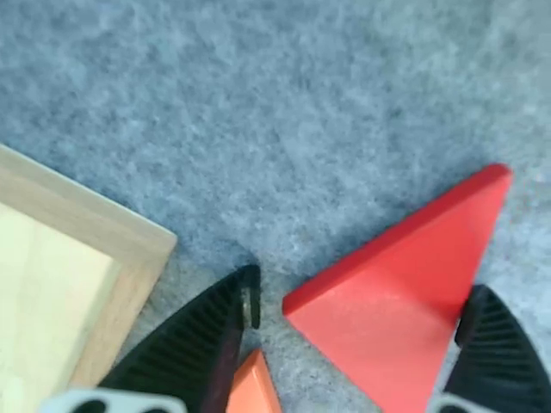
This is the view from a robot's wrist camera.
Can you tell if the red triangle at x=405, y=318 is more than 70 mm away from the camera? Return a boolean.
true

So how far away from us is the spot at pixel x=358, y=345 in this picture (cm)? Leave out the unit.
11.2

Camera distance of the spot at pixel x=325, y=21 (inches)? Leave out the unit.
3.2

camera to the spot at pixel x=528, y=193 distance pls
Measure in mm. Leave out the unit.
98

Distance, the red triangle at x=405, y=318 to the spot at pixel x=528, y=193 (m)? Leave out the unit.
0.045

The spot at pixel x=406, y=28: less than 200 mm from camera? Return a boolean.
true

